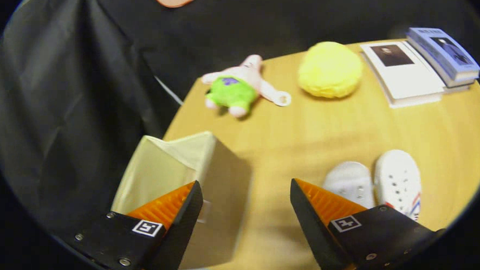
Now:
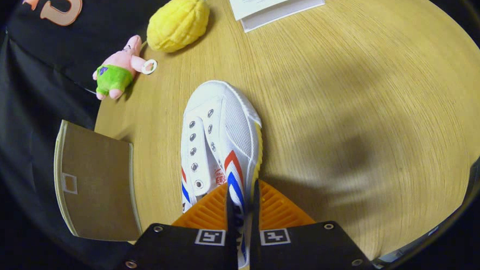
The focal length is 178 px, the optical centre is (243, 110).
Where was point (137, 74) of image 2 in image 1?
[260, 99]
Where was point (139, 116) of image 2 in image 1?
[269, 145]
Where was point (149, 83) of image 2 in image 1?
[282, 116]
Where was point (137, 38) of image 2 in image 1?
[258, 58]
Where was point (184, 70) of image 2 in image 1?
[337, 120]
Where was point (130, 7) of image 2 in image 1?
[252, 22]
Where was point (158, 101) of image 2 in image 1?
[304, 140]
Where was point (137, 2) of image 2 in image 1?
[263, 21]
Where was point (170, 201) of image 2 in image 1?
hidden
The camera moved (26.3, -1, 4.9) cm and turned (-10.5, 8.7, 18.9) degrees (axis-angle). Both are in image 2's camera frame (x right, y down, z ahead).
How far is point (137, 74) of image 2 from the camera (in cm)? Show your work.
In image 1: (260, 99)
Lens distortion: too large to triangulate
Depth ~ 46.4 cm
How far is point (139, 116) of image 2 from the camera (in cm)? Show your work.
In image 1: (269, 145)
Lens distortion: too large to triangulate
Depth ~ 37.2 cm
